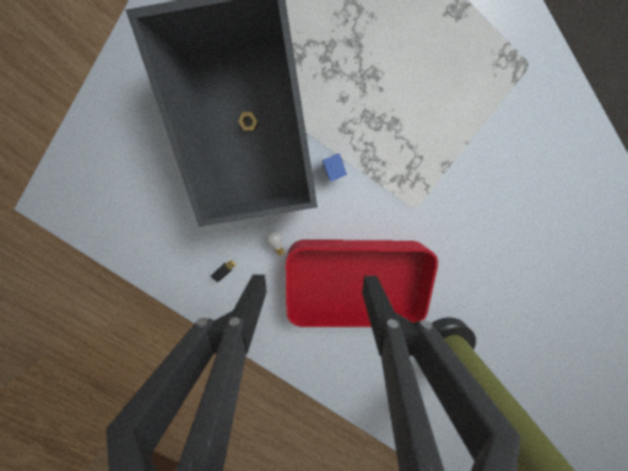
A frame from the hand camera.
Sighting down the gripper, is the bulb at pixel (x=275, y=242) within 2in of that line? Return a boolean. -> false
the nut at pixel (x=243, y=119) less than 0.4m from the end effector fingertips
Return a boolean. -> true
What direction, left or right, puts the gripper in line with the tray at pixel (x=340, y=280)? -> Should be right.
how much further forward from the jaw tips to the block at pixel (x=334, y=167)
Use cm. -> 17.6cm from the fingertips.
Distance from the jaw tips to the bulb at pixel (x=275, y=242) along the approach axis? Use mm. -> 161mm forward.
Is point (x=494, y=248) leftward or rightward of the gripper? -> For point (x=494, y=248), it's right.
